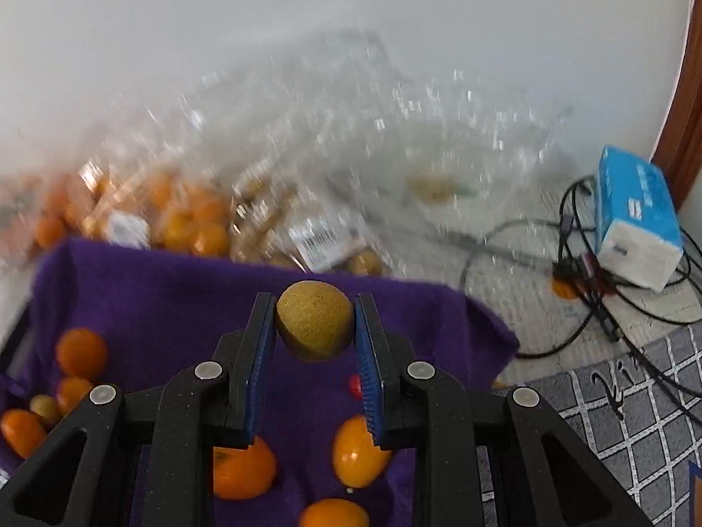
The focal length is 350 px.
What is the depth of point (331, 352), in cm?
10.6
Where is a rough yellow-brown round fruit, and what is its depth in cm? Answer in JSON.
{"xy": [315, 320], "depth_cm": 10.6}
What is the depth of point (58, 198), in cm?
30.7
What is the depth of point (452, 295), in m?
0.203
